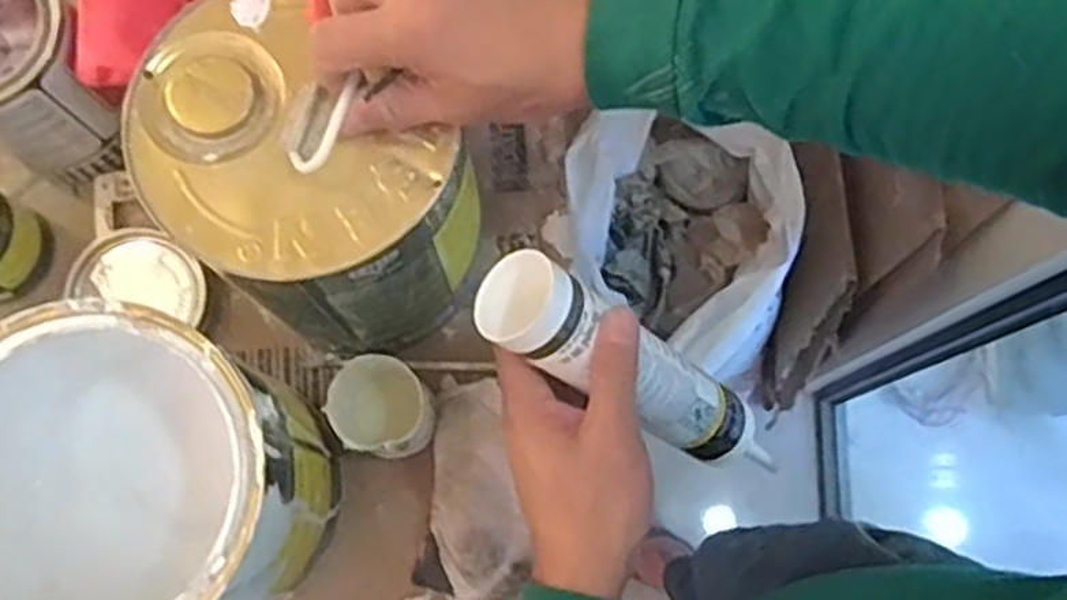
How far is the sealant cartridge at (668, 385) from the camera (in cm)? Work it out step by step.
Edge pixels: (476, 293), (773, 461)
Physical size ≈ 19.1 cm
Apparent size = √((773 − 476)² + (461 − 293)²) = 341 px
Focal length ≈ 930 px
Distance from the camera = focal length × physical size ÷ apparent size = 930 × 19.1 ÷ 341 = 52.1 cm
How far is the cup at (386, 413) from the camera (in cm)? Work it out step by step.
Edge pixels: (322, 410), (434, 410)
Physical size ≈ 7.0 cm
Apparent size = 434 − 322 = 112 px
Distance from the camera = focal length × physical size ÷ apparent size = 930 × 7.0 ÷ 112 = 58.1 cm
